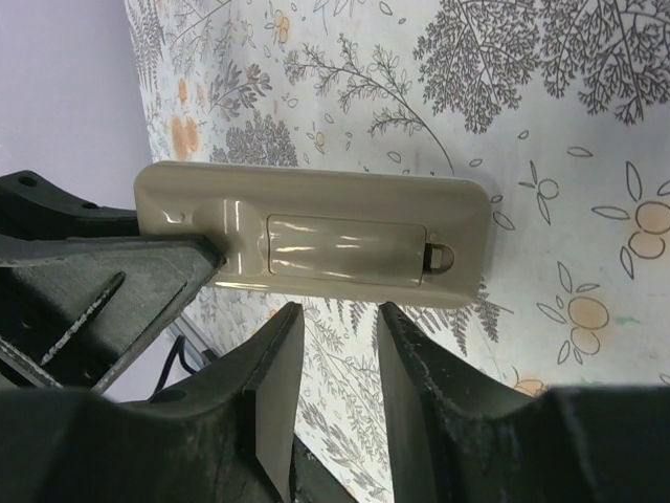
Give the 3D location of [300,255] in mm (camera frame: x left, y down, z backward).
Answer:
(12, 1, -165)

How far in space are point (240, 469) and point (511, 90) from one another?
0.138m

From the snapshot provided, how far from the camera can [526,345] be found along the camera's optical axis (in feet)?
0.540

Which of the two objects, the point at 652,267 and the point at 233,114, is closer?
the point at 652,267

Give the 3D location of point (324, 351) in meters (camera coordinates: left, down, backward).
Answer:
(0.007, 0.066, -0.297)

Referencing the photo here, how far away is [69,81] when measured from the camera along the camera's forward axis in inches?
22.28

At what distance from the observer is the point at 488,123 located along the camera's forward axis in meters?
0.157

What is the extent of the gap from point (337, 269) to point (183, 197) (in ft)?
0.202

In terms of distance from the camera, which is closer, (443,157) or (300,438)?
(443,157)

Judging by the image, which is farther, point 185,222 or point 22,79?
point 22,79

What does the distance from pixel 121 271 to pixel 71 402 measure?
0.147 meters

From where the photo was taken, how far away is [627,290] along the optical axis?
131 millimetres

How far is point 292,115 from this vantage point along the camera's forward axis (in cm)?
26.0

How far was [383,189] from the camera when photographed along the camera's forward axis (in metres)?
0.157

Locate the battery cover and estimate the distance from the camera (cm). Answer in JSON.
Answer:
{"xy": [347, 249], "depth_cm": 16.1}

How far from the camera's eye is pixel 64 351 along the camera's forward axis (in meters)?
0.177

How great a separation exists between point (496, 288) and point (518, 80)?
7.4 cm

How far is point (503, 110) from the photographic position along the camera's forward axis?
15.1 centimetres
